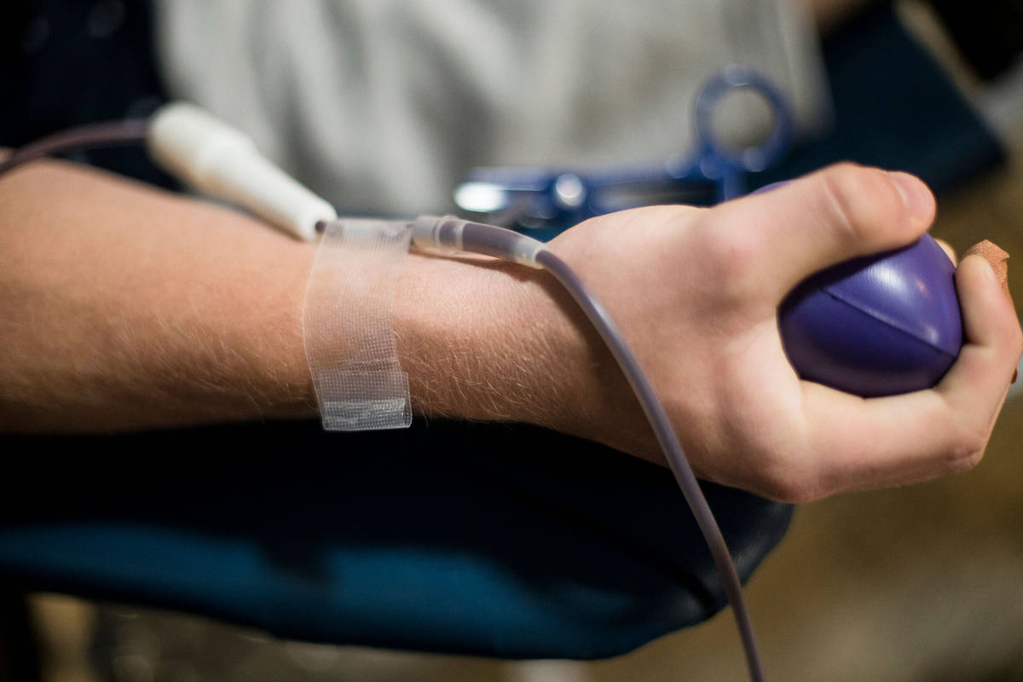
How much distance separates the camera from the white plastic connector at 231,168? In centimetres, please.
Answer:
Maybe 29.7 cm.
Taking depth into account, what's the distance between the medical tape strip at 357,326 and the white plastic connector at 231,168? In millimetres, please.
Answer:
I get 92 mm.
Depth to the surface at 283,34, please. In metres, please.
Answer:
I'd say 0.394 m.
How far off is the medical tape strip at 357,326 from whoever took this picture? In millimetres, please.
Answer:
Estimated at 245 mm.
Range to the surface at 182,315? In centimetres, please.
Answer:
The camera is 26.6 cm from the surface at 182,315.
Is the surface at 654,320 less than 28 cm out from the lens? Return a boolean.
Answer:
true
